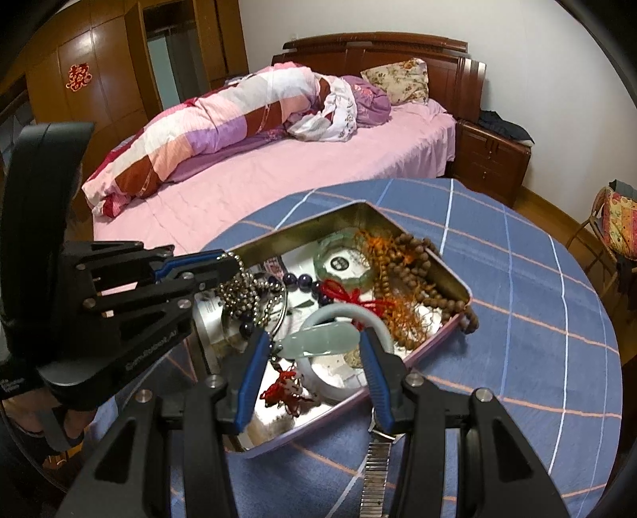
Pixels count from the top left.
> Depth comparison between the point at [314, 230] and the point at [278, 97]: which is farther?
[A] the point at [314, 230]
[B] the point at [278, 97]
[B] the point at [278, 97]
> Depth comparison between the point at [442, 417] and the point at [239, 179]: which is farther?
[A] the point at [442, 417]
[B] the point at [239, 179]
[B] the point at [239, 179]
> Depth comparison between the point at [458, 311] and the point at [171, 168]: which is farther?
[A] the point at [171, 168]
[B] the point at [458, 311]
[A] the point at [171, 168]
> Range to the point at [363, 173]?
[A] 0.681 m
[B] 0.320 m
[A] 0.681 m
